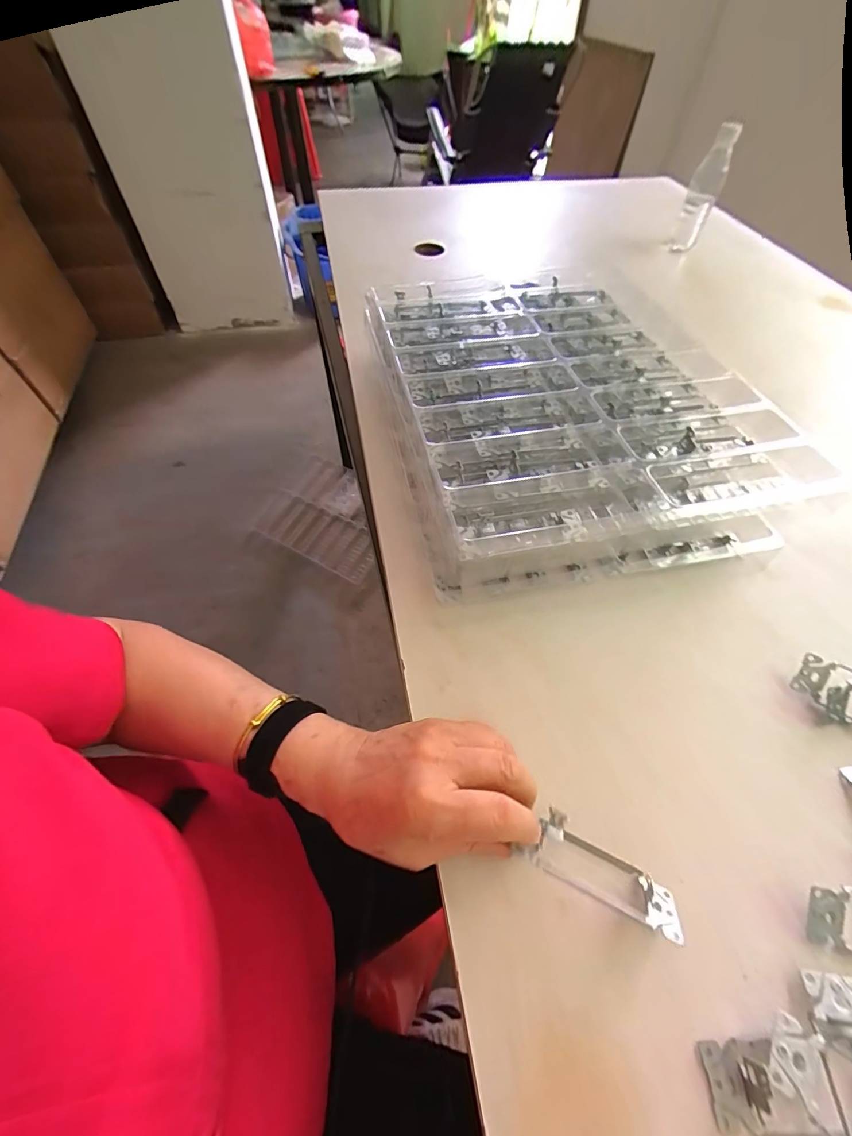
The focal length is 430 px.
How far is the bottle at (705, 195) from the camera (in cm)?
78.2
